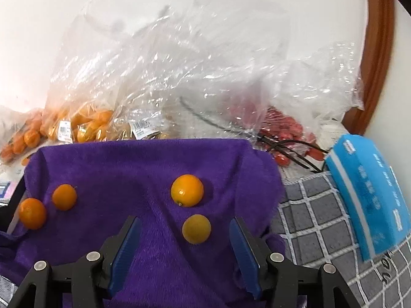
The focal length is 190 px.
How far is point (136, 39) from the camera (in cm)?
23.6
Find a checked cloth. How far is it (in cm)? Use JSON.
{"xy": [320, 208], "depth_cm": 18.2}
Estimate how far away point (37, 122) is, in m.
0.317
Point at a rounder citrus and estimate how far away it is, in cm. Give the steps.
Position in the image: (187, 190)
Edges: (170, 190), (203, 190)
Span in pixels = 203 - 170 = 33 px
Actual span ≈ 3.5 cm
Distance from the camera = focal length * actual span / span in pixels = 190 * 3.5 / 33 = 20.2 cm
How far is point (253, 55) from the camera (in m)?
0.152
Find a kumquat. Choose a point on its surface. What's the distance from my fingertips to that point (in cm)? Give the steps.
Where the fingertips would meet: at (186, 224), depth ≈ 12.9 cm
Kumquat: at (196, 228), depth ≈ 16.5 cm
Ahead = object depth - fingertip depth = 16.5 - 12.9 = 3.6 cm
Right of the fingertips ≈ 0.9 cm
Down from the fingertips ≈ 1.4 cm
Distance = sqrt(ahead^2 + right^2 + down^2) = sqrt(3.6^2 + 0.9^2 + 1.4^2) = 4.0 cm
